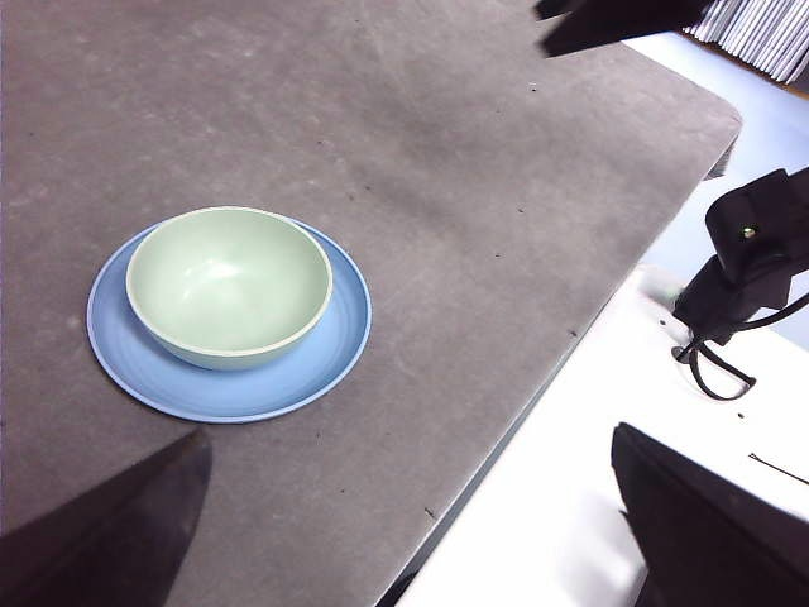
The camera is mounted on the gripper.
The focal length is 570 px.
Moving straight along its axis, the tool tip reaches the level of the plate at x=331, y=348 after 29.8 cm.
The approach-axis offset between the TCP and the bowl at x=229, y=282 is 33.4 cm.
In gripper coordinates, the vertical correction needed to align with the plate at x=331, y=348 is 11.6 cm down.
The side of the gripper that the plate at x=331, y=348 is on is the left.
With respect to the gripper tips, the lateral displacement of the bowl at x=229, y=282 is 15.0 cm left.
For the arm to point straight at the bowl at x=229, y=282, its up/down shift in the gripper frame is 7.5 cm down.
